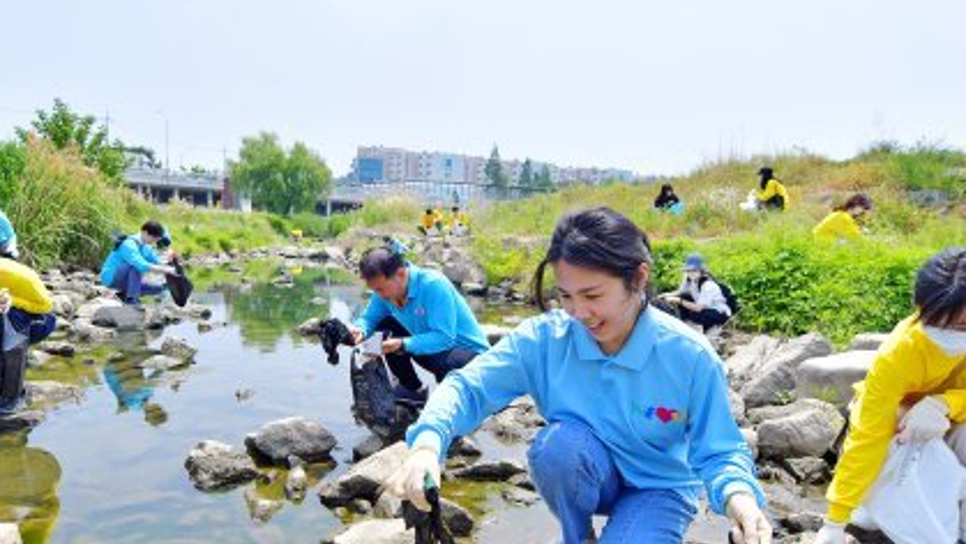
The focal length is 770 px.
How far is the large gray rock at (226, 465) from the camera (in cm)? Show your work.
Endpoints: (184, 467), (257, 467)
Actual size ≈ 39.4 cm
Size in the image = 257 − 184 = 73 px
Distance from the camera = focal length × actual size / size in the image = 770 × 39.4 / 73 = 415.6 cm
